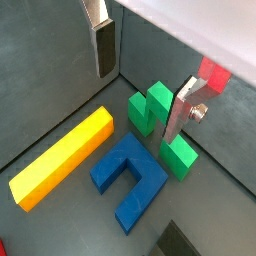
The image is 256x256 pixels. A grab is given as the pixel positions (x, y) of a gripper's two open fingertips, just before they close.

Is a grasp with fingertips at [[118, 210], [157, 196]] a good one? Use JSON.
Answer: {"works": false, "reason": "too_narrow"}

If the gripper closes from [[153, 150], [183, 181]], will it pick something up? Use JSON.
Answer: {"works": false, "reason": "misses"}

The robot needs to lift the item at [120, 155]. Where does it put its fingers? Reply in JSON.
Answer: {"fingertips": [[121, 184], [170, 203]]}

